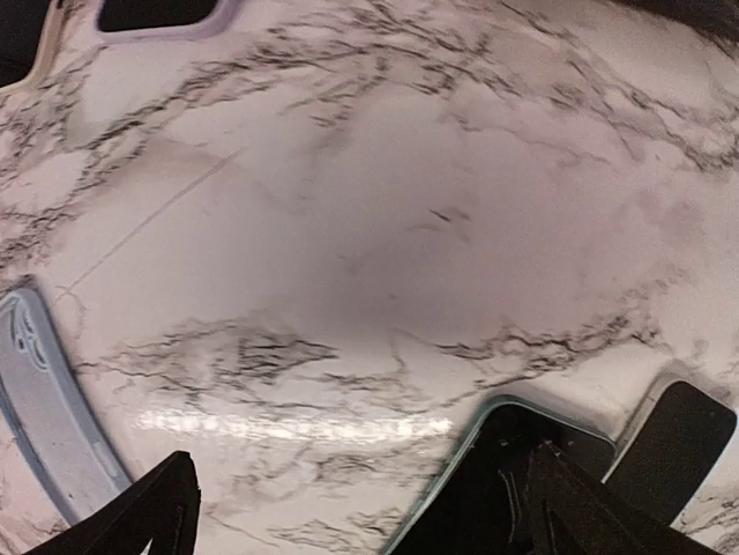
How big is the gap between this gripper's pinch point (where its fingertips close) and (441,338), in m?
0.07

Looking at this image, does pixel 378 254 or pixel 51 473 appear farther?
pixel 51 473

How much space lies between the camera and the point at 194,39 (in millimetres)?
141

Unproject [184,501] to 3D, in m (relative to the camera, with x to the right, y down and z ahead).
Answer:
(-0.044, 0.057, 0.082)

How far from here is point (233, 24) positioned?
0.14m

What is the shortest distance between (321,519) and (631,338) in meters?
0.16

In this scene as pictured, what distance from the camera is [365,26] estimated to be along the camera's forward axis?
0.451 feet

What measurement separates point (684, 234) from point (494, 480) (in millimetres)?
135

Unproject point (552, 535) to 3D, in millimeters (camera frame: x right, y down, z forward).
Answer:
(48, 65, 77)

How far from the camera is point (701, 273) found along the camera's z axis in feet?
0.45

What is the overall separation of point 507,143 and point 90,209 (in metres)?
0.18

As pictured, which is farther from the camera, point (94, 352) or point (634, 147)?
point (94, 352)

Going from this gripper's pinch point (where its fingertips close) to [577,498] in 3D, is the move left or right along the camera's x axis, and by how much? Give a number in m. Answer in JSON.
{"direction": "right", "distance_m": 0.045}

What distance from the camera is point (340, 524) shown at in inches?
6.24

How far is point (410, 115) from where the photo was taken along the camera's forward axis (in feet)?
0.46

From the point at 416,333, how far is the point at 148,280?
113 mm

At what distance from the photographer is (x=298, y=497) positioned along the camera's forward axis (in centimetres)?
15.9

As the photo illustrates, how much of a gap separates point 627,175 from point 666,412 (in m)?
0.11

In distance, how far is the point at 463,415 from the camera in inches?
5.89

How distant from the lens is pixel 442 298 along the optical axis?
5.74 inches

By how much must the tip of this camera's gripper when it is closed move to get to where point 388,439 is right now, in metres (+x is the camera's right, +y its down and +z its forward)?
(0.010, 0.015, 0.059)

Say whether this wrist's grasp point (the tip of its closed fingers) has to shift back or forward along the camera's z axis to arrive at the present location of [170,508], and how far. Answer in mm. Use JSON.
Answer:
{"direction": "back", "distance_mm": 18}

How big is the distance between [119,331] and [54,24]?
173 mm

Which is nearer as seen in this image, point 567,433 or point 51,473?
point 567,433

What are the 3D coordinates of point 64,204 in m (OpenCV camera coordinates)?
(-0.143, -0.034, 0.154)
